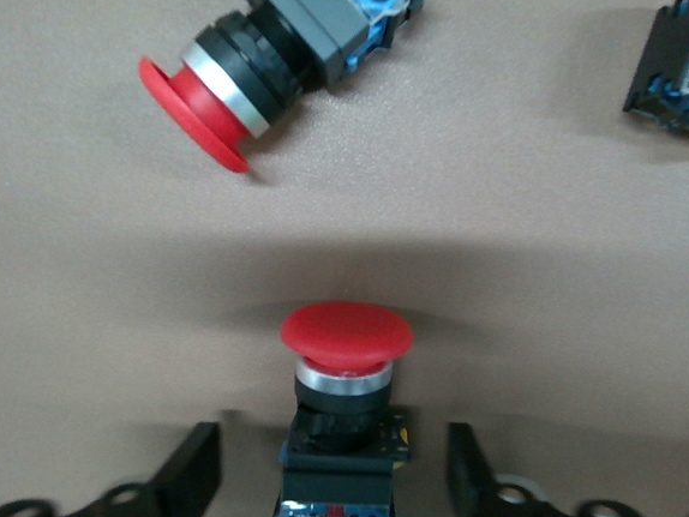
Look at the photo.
**In this image, is the red button at 341,422 less than 6 cm from the tips of the fingers?**
Yes

